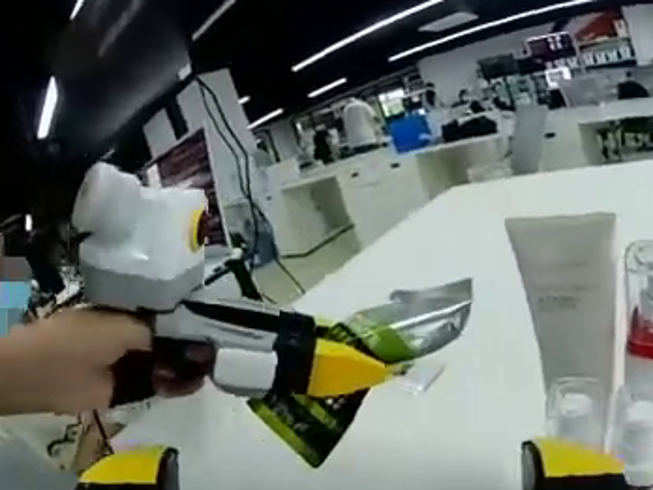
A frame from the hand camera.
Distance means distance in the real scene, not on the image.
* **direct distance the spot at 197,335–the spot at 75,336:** 0.08 m
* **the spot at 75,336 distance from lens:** 0.19 m
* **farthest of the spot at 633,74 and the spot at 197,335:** the spot at 633,74
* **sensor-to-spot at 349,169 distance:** 3.16 m
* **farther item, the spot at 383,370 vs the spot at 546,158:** the spot at 546,158
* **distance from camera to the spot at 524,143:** 1.96 m
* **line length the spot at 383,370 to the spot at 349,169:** 3.03 m
